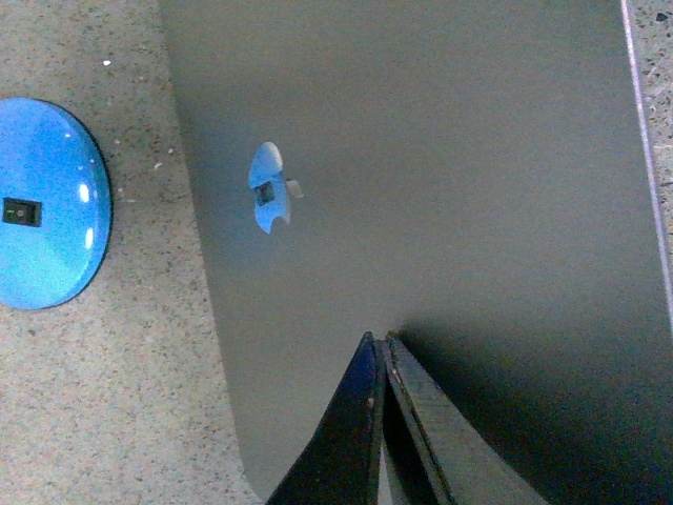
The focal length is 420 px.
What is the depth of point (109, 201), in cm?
25.9
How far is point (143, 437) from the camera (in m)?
0.27
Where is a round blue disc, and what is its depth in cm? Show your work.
Position in the image: (47, 205)
Opposite edges: (55, 105), (55, 305)
Size in the image = 305 - 105 = 200 px
Physical size ≈ 12.6 cm
Distance from the camera = focal length × physical size / size in the image = 420 × 12.6 / 200 = 26.5 cm
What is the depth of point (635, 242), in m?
0.06
